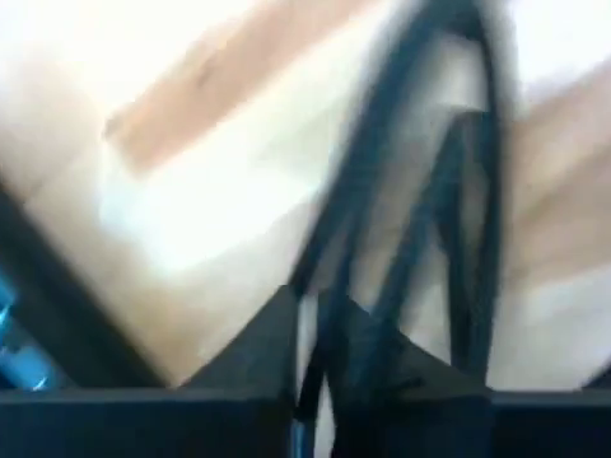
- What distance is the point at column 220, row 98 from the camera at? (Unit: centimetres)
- The estimated depth of the point at column 220, row 98 from the camera is 9 centimetres.
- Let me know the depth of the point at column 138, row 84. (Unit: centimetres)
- Looking through the camera, the point at column 138, row 84 is about 9 centimetres away.
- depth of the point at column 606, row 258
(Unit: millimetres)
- The point at column 606, row 258 has a depth from the camera of 95 millimetres.
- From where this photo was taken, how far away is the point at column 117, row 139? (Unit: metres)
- Looking through the camera, the point at column 117, row 139 is about 0.10 metres away.
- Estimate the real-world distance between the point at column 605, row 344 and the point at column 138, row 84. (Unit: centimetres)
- Straight-line distance, the point at column 605, row 344 to the point at column 138, row 84: 13 centimetres.
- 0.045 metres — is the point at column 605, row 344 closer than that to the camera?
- No
